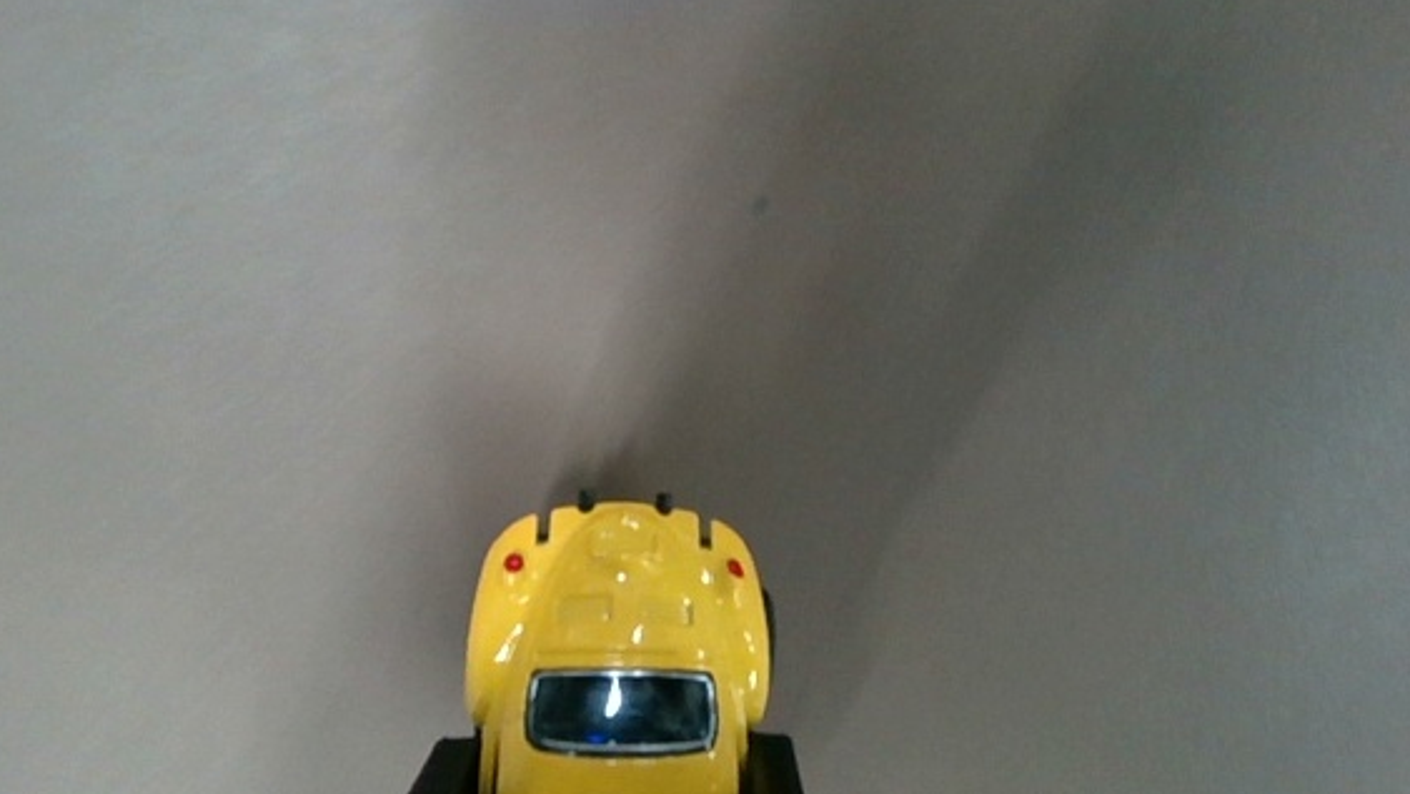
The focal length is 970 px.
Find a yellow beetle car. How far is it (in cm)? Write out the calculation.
Location: (617, 685)
Edge pixels: (481, 753), (744, 755)
Apparent size = √((744 − 481)² + (755 − 753)²) = 263 px
Actual size ≈ 3.8 cm
Depth = focal length × actual size ÷ apparent size = 970 × 3.8 ÷ 263 = 14.0 cm
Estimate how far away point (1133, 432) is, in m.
0.179
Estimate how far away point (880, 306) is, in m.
0.166
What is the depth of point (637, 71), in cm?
14.9
